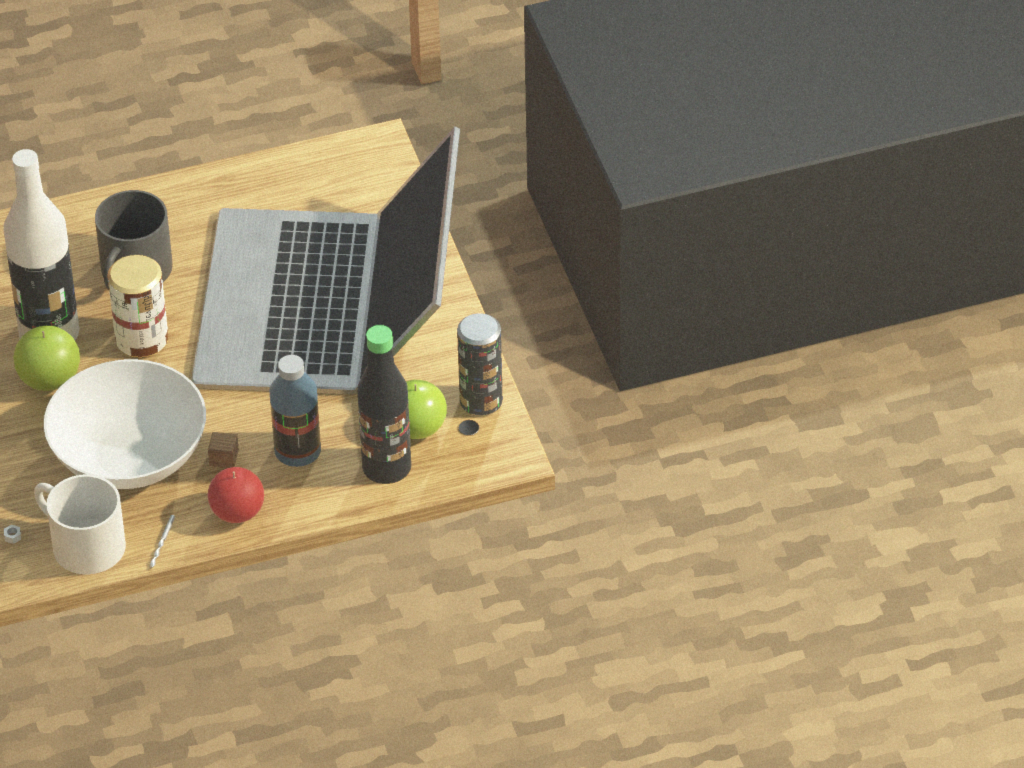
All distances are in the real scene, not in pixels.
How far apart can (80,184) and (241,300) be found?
1443 millimetres

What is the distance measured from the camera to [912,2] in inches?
252.86

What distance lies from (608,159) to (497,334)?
1099 millimetres

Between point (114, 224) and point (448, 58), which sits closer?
point (114, 224)

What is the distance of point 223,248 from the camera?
5424mm

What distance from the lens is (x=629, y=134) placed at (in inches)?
245.59

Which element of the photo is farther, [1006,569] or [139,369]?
[1006,569]

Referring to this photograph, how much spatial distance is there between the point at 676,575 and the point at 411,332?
1.119 m

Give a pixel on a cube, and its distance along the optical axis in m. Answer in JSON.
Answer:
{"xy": [223, 449], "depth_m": 5.165}

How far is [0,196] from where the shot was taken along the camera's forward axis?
6731 mm

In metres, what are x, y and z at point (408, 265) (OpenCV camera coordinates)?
(-0.128, -0.146, 5.274)

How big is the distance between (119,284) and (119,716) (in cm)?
98.7

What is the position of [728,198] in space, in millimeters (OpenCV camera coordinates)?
(314, -269, 6191)

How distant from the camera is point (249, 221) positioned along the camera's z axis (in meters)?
5.456

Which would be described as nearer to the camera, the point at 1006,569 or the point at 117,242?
the point at 117,242

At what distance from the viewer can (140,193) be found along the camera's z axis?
5384 mm

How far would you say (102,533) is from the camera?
16.504 ft

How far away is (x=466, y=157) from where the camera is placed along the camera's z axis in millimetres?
6774
